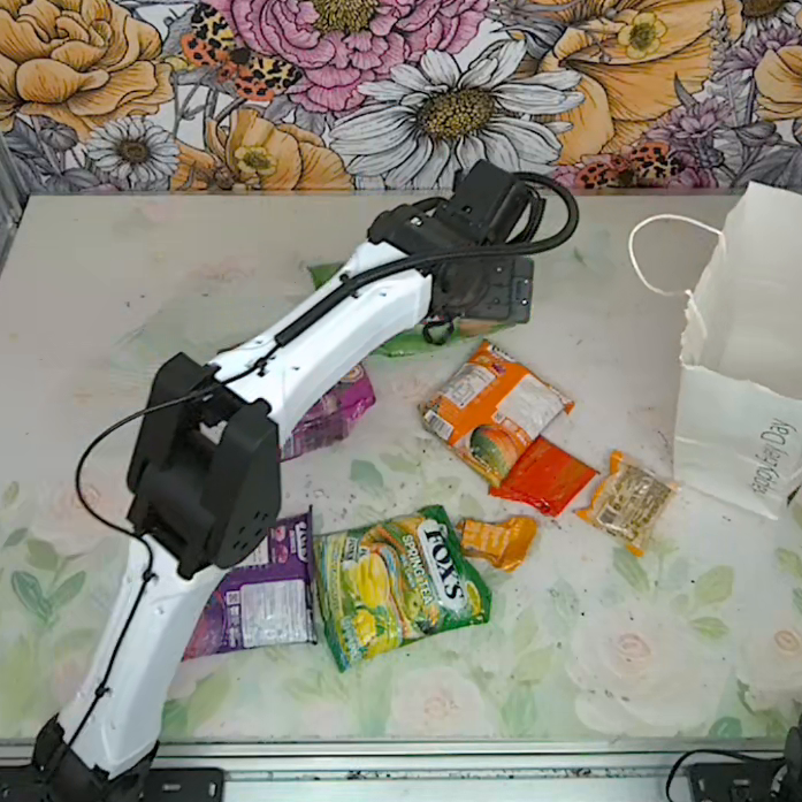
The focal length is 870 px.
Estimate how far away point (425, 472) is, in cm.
96.2
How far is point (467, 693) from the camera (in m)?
0.821
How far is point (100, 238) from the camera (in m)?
1.190
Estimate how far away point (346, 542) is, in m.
0.884
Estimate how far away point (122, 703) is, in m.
0.623
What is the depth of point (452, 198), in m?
0.747
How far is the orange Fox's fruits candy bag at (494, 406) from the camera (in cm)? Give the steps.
Endpoints: (456, 369), (531, 443)
Real size ≈ 11.9 cm
Size in the image = √((531 - 456)² + (443 - 369)²) = 105 px
Distance from the camera = focal length × real size / size in the image = 870 × 11.9 / 105 = 98.6 cm
